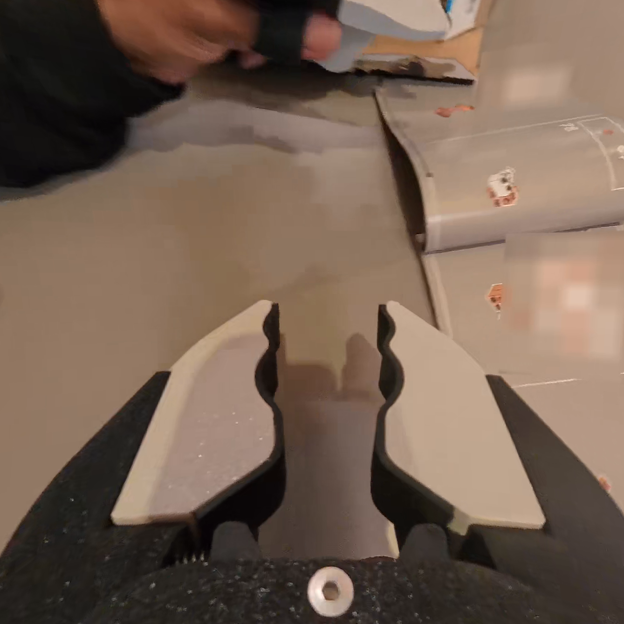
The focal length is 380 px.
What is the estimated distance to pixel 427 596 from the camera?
46 mm

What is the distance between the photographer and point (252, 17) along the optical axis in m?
0.186

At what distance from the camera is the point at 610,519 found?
5.8cm

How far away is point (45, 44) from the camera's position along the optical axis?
216 millimetres

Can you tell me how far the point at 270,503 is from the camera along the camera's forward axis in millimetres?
74

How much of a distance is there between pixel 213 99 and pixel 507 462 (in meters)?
0.324

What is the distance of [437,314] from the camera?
215mm

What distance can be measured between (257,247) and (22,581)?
211mm

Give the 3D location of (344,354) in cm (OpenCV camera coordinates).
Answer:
(2.0, 2.6, 21.5)

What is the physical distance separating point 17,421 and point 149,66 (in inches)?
8.43

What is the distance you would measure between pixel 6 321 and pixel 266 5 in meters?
0.231

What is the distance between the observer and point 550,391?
0.193m

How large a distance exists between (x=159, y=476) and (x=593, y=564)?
0.237ft

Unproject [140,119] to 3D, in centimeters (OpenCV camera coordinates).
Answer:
(-12.8, -14.5, 30.3)

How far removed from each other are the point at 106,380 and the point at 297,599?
21.0cm

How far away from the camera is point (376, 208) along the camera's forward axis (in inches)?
9.95

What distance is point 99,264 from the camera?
0.833 feet

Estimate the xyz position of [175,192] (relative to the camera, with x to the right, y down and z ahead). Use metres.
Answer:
(-0.093, -0.082, 0.272)
